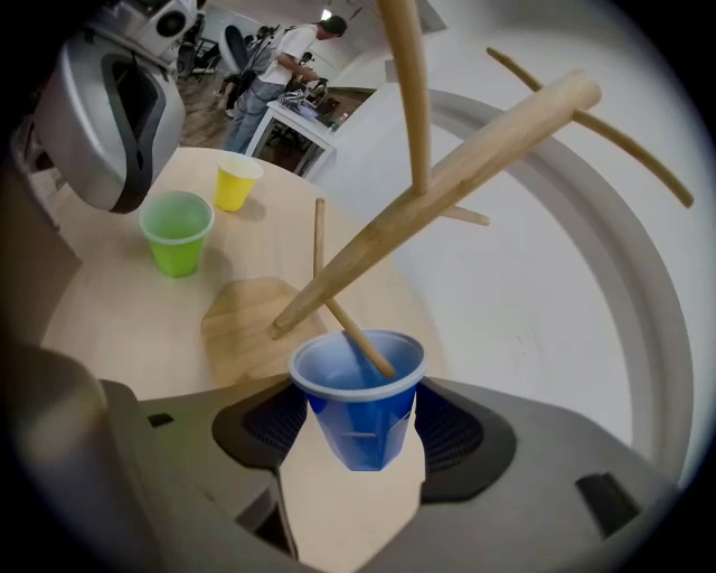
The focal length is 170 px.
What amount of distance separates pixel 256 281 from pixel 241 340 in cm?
8.5

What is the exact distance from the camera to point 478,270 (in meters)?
0.543

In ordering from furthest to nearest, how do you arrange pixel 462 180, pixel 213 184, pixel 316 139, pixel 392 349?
pixel 316 139, pixel 213 184, pixel 392 349, pixel 462 180

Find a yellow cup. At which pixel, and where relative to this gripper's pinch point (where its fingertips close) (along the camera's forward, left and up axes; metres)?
(235, 181), offset (0.081, 0.169, 0.204)

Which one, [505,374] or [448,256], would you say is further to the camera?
[448,256]

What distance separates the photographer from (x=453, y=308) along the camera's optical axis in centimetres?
58.7

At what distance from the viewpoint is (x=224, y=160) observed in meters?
0.179

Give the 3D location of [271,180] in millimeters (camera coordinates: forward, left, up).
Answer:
(354, 217, 266)

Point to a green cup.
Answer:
(177, 233)

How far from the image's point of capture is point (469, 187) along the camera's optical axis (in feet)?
0.196

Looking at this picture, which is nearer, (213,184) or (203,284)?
(203,284)

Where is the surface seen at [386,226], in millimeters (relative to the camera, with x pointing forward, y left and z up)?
(81, -14, 30)

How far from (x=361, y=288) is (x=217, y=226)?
1.011 feet

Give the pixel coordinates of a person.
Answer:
[285, 56]

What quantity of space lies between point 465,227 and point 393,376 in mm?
707

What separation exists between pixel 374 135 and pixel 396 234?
1.542m

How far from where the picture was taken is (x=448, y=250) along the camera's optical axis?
0.639 m

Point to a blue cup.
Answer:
[360, 403]

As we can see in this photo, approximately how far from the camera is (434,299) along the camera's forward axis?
64.9 cm

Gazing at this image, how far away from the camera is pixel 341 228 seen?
47.6 centimetres

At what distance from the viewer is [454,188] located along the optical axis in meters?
0.061
